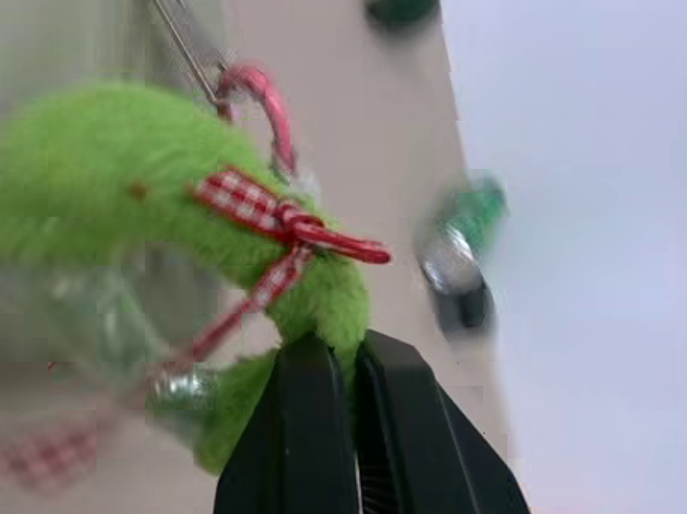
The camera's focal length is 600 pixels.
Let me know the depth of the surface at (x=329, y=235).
Close to 8.8cm.
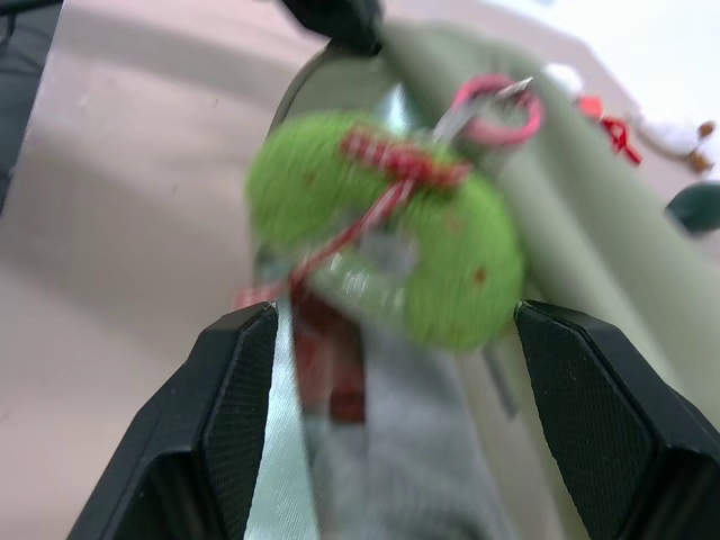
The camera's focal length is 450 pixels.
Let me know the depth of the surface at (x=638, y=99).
Close to 69.7cm.
